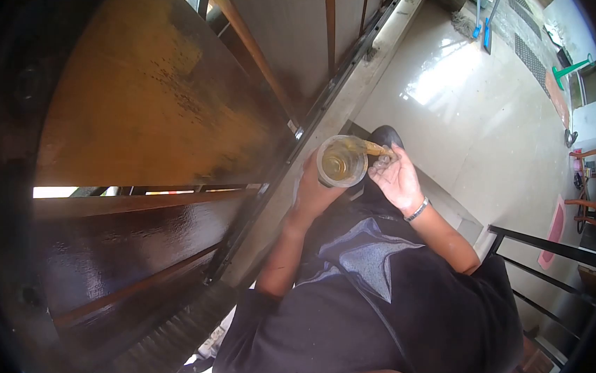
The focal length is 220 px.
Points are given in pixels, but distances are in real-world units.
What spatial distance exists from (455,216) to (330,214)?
1.137 meters

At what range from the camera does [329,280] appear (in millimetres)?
281

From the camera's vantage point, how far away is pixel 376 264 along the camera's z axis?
28.3cm

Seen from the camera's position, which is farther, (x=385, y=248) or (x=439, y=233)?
(x=439, y=233)

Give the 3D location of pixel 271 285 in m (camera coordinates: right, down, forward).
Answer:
(-0.054, 0.209, 0.418)

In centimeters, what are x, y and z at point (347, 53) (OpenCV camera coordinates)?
(13.2, -34.3, 47.2)

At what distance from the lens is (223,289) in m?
0.674

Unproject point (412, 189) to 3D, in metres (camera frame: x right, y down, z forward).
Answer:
(0.214, 0.007, 0.360)

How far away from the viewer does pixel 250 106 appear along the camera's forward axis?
0.840ft

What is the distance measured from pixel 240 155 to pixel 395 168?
0.299 m

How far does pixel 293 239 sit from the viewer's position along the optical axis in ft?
1.330

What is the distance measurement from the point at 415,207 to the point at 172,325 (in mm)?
639

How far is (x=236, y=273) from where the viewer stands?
0.721m

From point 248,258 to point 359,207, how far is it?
41.8 centimetres

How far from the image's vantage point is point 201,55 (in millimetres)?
133

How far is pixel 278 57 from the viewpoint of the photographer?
1.516 feet

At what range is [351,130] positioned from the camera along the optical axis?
1.015 meters

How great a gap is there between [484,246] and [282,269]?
1.185 metres

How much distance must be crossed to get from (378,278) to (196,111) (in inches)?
11.39
